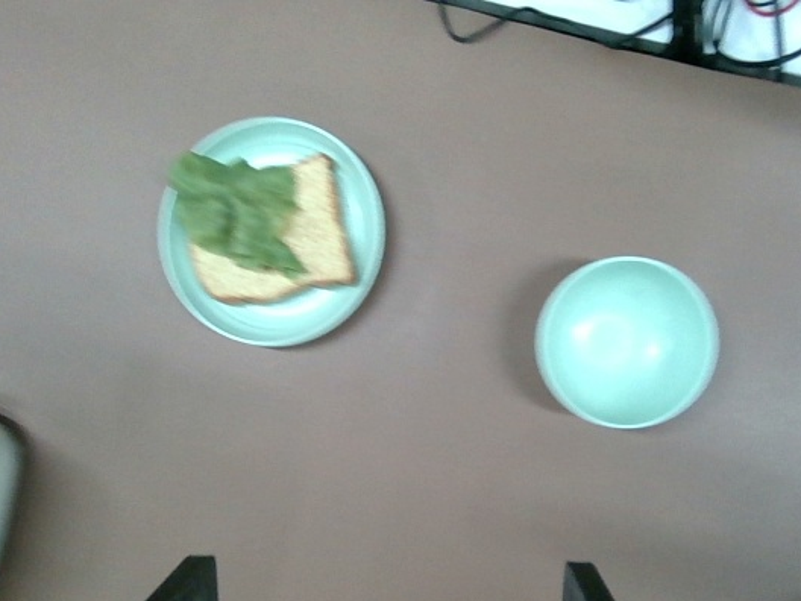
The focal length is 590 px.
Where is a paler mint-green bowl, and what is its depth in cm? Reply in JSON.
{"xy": [628, 342], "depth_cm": 50.3}
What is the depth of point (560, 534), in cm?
52.1
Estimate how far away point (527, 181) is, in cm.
51.8
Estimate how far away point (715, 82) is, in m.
0.502
